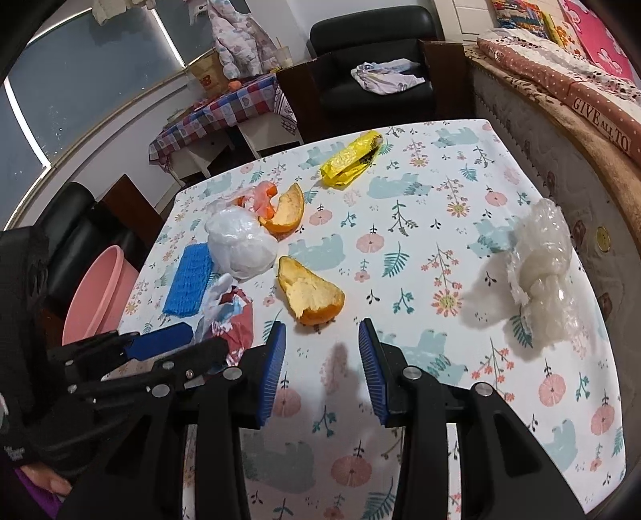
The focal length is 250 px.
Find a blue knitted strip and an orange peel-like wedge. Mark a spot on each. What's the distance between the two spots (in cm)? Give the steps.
Blue knitted strip: pixel (188, 287), depth ≈ 23.1 cm
Orange peel-like wedge: pixel (315, 299), depth ≈ 16.4 cm
Difference across the image ≈ 13.5 cm
Depth difference = 23.1 - 16.4 = 6.7 cm
Total distance = sqrt(difference across the image^2 + depth difference^2) = sqrt(13.5^2 + 6.7^2) = 15.1 cm
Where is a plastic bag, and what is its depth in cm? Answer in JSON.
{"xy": [241, 246], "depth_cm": 19.6}
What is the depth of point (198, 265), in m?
0.244
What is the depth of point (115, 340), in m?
0.126
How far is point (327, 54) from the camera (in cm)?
105.5
